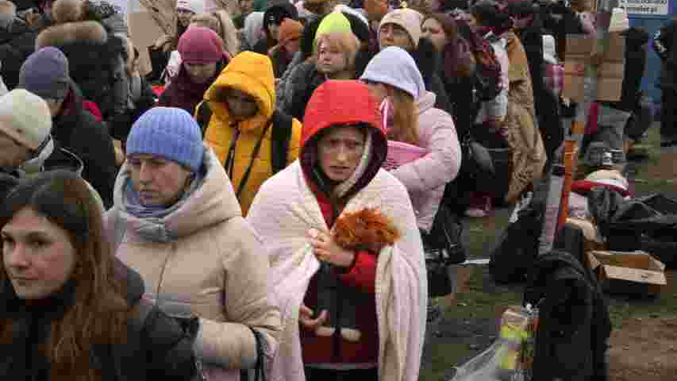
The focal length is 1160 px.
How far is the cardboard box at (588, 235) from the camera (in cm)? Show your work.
Edge pixels: (575, 217), (600, 250)
Real size ≈ 29.2 cm
Size in the image = √((600 - 575)² + (250 - 217)²) = 41 px
Distance from the camera = focal length × real size / size in the image = 1160 × 29.2 / 41 = 826.1 cm
